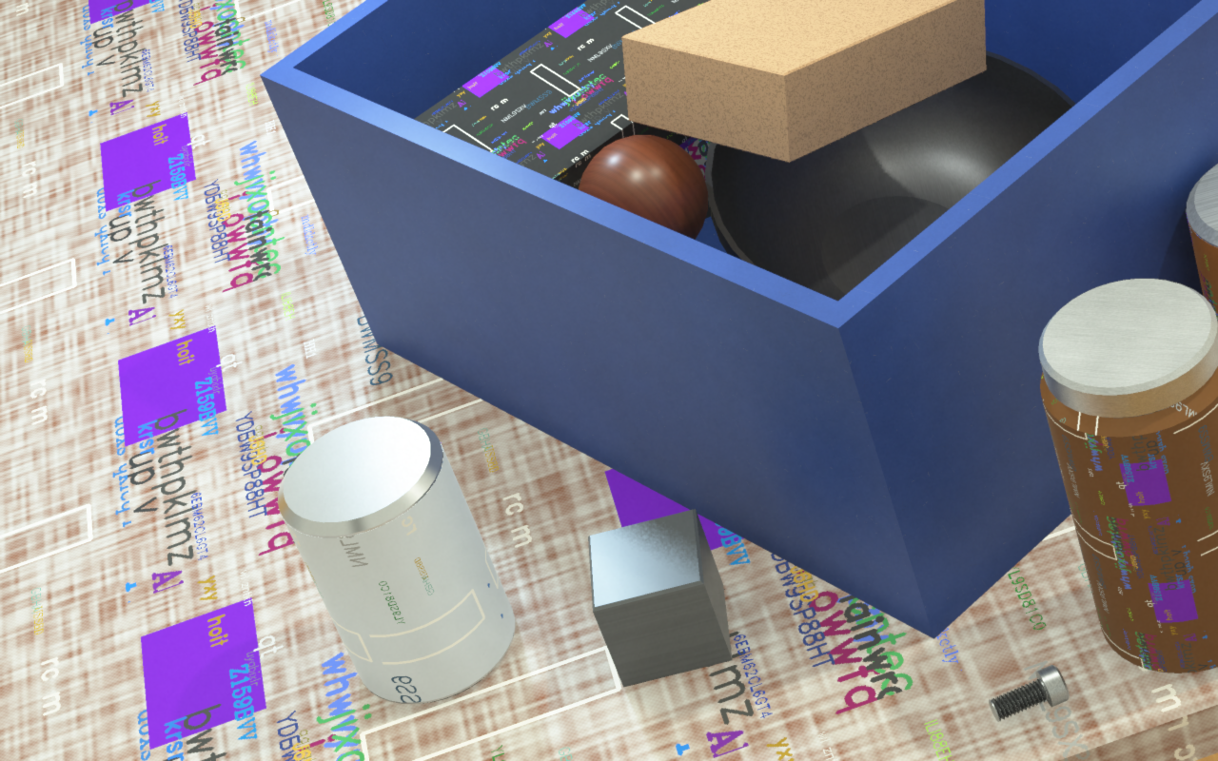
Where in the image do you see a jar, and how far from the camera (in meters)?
(1141, 462), 1.064 meters

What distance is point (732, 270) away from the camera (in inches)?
45.00

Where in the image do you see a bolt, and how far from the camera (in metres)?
[1031, 693], 1.141 metres

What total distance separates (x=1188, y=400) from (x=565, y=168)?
1.262 ft

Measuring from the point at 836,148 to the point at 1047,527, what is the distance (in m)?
0.26

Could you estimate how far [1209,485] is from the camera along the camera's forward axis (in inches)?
42.39

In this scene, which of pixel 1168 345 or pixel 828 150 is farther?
pixel 828 150

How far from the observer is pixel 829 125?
4.143ft

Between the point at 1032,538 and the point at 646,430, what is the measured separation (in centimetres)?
18.3

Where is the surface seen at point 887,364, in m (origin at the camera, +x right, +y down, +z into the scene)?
(0.109, -0.006, 1.120)

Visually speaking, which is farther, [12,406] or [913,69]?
[12,406]

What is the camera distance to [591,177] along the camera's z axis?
1305mm

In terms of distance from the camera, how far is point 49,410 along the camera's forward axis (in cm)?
151.7

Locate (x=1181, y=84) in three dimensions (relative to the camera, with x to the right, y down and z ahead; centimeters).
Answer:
(23.6, -12.2, 118.3)

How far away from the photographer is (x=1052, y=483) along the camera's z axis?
121.4 centimetres

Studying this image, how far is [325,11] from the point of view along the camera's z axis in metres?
1.76

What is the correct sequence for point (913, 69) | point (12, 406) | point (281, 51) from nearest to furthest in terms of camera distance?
point (913, 69) → point (12, 406) → point (281, 51)

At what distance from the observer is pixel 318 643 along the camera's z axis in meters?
1.31

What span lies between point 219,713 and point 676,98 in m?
0.34
